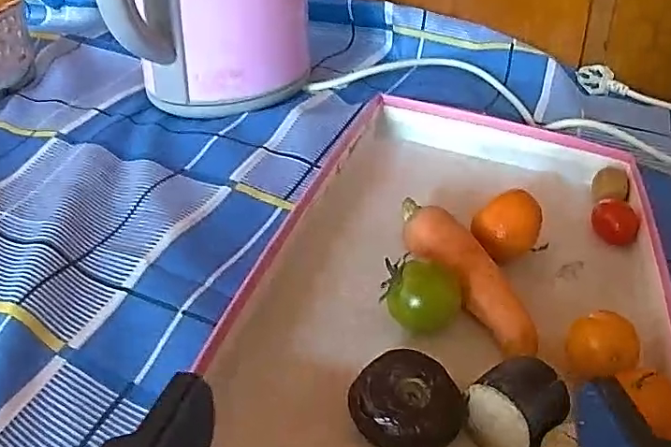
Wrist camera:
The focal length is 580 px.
**After swapping the positions of the pink kettle and the red tomato at pixel (613, 220) in an editor, which side of the pink kettle is the red tomato at pixel (613, 220) on, left or right?**
left

**Using a heat-style depth colormap where near is light and far is dark, would the pink kettle or the green tomato at pixel (421, 292) be the darker patch? Answer the green tomato at pixel (421, 292) or the pink kettle.**
the pink kettle

**In the camera view, does sliding the red tomato at pixel (613, 220) away from the green tomato at pixel (421, 292) mean moving it left or right?**
right

**To slide the green tomato at pixel (421, 292) away from the pink kettle, which way should I push it, left or right, from the camera's view?**
right

**Sorting by position in the frame with the lowest in the image listed first, which of the red tomato at pixel (613, 220) or the green tomato at pixel (421, 292) comes first?**
the green tomato

